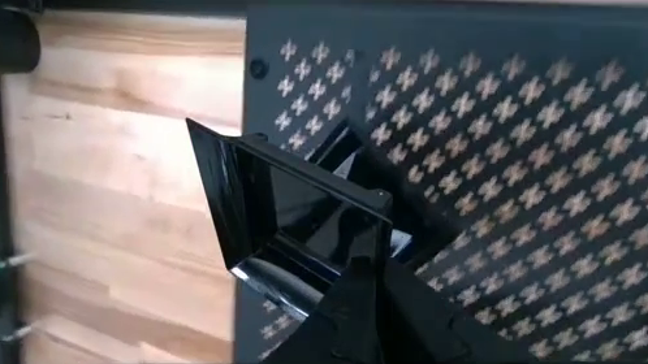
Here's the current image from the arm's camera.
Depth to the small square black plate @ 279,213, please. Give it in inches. 5.4
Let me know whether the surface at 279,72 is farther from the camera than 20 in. nope
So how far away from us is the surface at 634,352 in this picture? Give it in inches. 6.1
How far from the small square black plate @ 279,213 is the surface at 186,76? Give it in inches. 12.5
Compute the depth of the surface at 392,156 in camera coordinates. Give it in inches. 7.1
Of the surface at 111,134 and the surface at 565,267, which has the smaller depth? surface at 565,267
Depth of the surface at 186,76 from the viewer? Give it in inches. 16.2
